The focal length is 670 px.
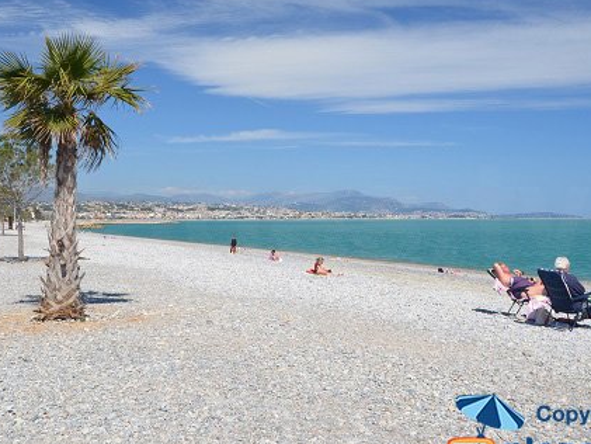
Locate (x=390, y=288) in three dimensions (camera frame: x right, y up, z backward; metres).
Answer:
(2.57, -1.80, -18.32)

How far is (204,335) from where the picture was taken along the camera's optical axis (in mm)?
9603

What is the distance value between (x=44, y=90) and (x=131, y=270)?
42.0 feet

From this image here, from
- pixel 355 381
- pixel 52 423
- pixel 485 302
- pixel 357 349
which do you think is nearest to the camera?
pixel 52 423

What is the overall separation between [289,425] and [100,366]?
9.62ft

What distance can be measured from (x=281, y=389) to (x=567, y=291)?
6.60 metres

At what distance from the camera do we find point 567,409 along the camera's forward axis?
20.7 ft

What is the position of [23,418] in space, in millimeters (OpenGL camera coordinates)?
(-2314, -1664, -5633)

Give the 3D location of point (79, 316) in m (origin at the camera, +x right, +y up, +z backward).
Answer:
(-3.41, -1.49, -10.48)

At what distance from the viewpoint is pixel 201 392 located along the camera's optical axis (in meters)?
6.50

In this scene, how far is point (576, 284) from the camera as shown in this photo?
11.5m

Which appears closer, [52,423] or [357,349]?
[52,423]

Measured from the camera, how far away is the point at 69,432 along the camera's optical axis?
5.28 m

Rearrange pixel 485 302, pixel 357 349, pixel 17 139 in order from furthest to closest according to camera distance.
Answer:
pixel 485 302, pixel 17 139, pixel 357 349

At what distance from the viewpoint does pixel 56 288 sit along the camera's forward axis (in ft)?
33.9

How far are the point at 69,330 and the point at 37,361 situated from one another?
2.02 meters

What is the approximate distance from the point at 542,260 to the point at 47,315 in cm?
4587

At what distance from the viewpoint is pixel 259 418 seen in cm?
577

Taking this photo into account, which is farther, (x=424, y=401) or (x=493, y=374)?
(x=493, y=374)

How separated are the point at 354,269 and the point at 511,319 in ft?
61.6

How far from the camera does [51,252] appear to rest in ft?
34.3

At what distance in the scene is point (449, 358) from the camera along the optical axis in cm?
841

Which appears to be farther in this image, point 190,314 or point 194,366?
point 190,314
